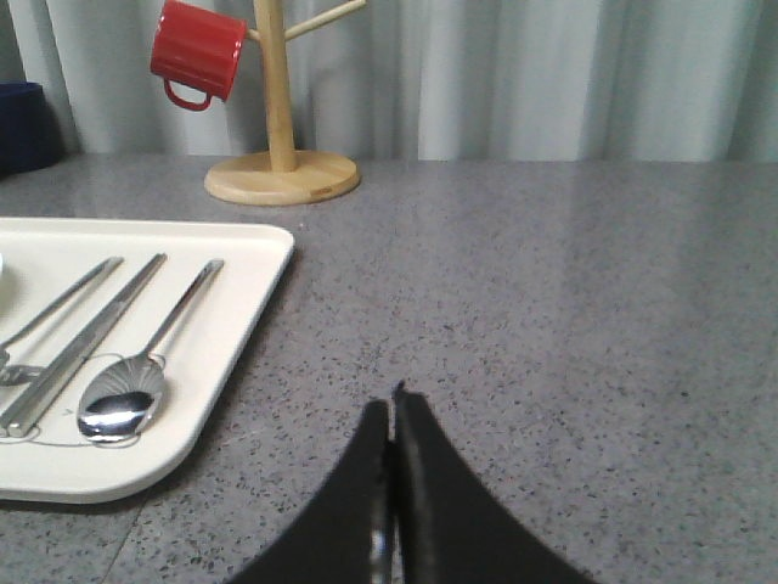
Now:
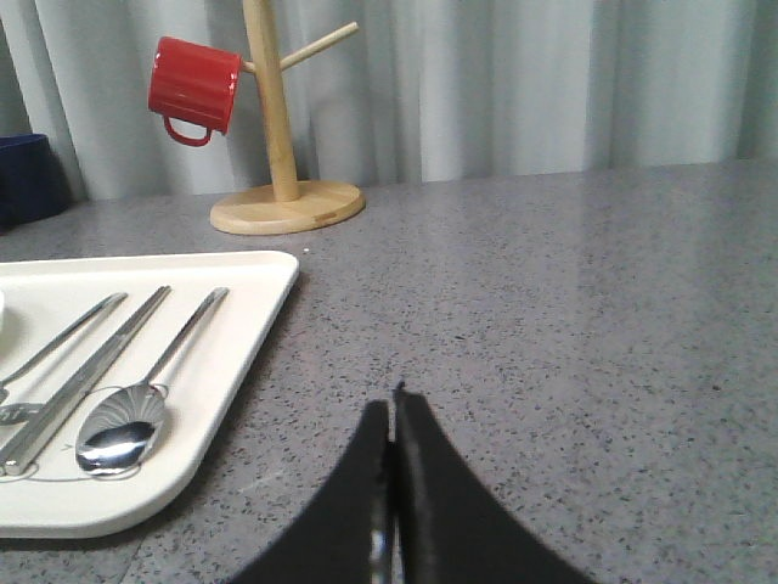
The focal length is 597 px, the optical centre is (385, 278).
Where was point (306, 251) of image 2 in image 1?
[301, 226]
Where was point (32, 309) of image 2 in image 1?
[30, 268]
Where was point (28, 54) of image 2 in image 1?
[26, 0]
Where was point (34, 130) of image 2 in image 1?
[28, 79]
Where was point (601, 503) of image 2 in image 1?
[570, 497]
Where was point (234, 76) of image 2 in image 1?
[238, 43]
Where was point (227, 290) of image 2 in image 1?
[223, 262]
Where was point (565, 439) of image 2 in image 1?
[541, 435]
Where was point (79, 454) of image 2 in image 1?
[80, 420]
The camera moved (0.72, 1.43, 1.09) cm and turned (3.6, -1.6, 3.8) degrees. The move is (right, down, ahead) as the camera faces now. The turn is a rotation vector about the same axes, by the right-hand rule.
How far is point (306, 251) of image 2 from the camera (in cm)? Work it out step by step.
Same point in image 1: (301, 226)
Lens distortion: small
Without the rotation = (301, 226) rotated by (-3.6, 1.6, -3.8) degrees = (316, 269)
Parallax in y = 269 - 251 = 18 px
Pixels from centre = 269 - 278 = -9 px
Depth = (focal length × move down - pixels from centre × move ahead) / parallax = (597 × 1.43 - (-9) × 1.09) / 18 = (853.71 - (-9.81)) / 18 = 863.52 / 18 = 48.0 cm
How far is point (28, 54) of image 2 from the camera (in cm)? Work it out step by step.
Same point in image 1: (26, 0)
Lens distortion: small
Without the rotation = (26, 0) rotated by (-3.6, 1.6, -3.8) degrees = (41, 71)
Parallax in y = 71 - 54 = 17 px
Pixels from centre = 71 - 278 = -207 px
Depth = (focal length × move down - pixels from centre × move ahead) / parallax = (597 × 1.43 - (-207) × 1.09) / 17 = (853.71 - (-225.63)) / 17 = 1079.34 / 17 = 63.5 cm
